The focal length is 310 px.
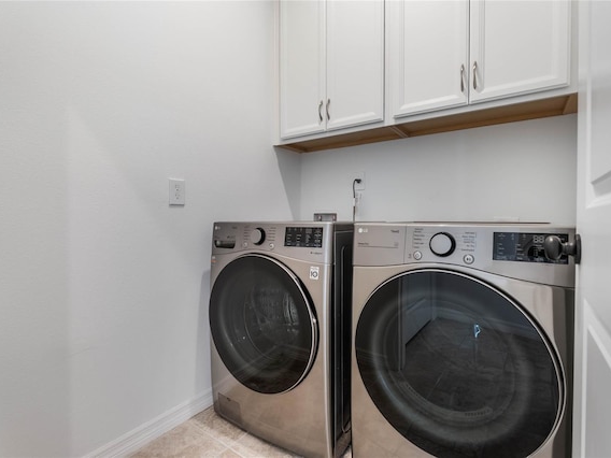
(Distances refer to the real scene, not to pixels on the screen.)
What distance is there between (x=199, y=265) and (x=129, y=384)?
0.56m

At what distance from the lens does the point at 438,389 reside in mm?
981

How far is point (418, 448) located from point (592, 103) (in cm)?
107

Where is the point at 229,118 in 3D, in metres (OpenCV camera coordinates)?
(-0.40, -0.59, 1.68)

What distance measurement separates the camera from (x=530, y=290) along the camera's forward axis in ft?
2.75

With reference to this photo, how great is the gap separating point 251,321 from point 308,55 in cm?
145

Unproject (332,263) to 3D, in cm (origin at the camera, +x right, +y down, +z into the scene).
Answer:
(10, 13, 117)

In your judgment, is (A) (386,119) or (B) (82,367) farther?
(A) (386,119)

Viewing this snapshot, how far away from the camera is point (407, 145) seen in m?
1.78

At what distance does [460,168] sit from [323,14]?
111 cm

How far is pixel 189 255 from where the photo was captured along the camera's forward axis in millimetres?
1498

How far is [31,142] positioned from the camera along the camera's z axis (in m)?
1.02

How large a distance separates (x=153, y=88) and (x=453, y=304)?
1446 mm

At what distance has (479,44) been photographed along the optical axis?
1.28 m

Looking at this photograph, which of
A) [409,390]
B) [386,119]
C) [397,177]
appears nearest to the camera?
[409,390]

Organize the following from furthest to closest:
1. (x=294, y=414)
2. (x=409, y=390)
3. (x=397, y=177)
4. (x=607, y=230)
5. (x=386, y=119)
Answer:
1. (x=397, y=177)
2. (x=386, y=119)
3. (x=294, y=414)
4. (x=409, y=390)
5. (x=607, y=230)

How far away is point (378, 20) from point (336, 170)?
2.72 feet

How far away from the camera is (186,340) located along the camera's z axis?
1490mm

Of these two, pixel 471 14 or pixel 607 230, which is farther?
pixel 471 14

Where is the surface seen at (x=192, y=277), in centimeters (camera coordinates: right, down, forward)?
(-54, 24, 151)

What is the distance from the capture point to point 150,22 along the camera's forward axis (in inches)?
52.4

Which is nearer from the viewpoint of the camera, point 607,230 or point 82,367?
point 607,230

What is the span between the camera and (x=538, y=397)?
836mm
